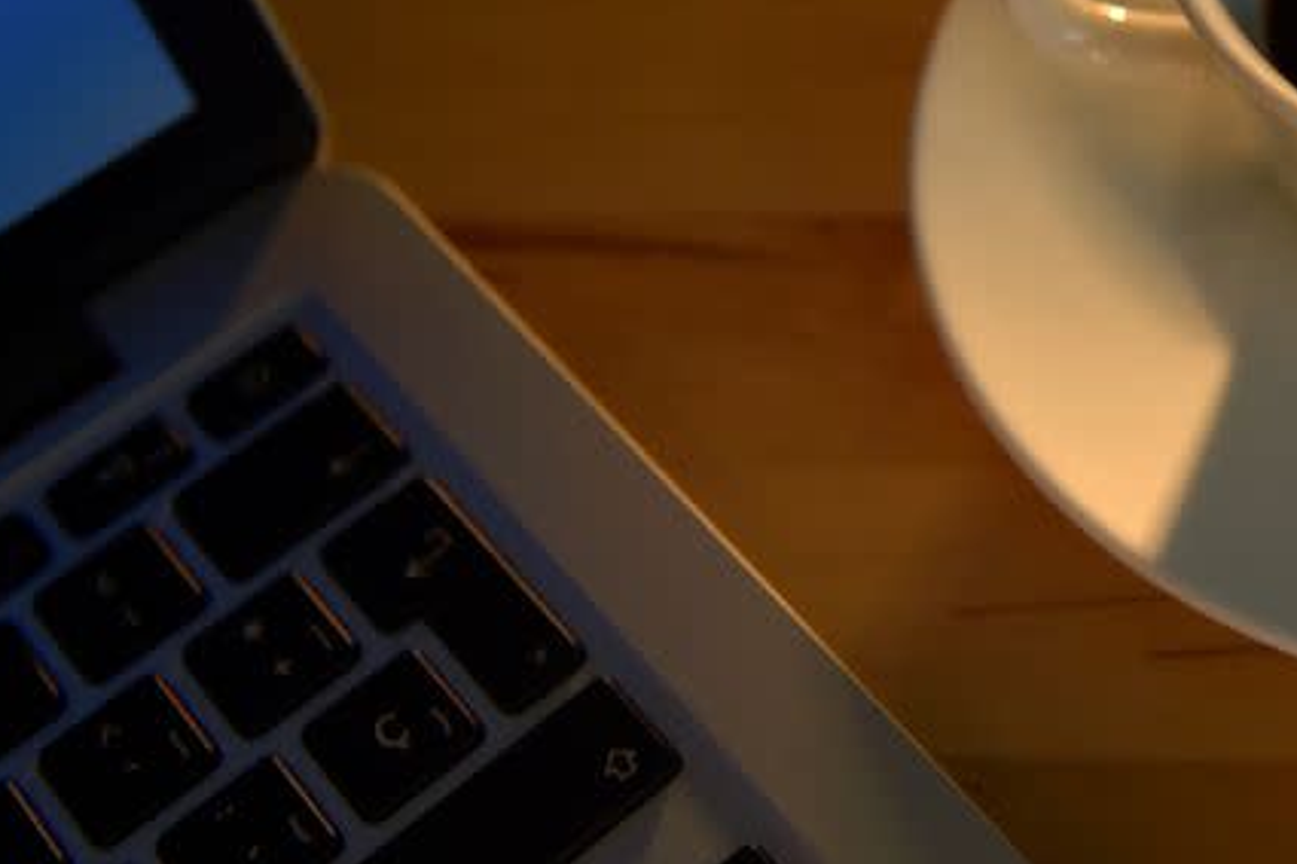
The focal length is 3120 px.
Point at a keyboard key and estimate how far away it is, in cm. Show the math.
Location: (453, 593)
Endpoints: (361, 520), (563, 679)
Size in the image = √((563 − 361)² + (679 − 520)²) = 257 px
Real size ≈ 2.9 cm
Distance from the camera = focal length × real size / size in the image = 3120 × 2.9 / 257 = 35.2 cm
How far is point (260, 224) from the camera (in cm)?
38.2
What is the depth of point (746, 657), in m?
0.353
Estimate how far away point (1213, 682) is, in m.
0.366
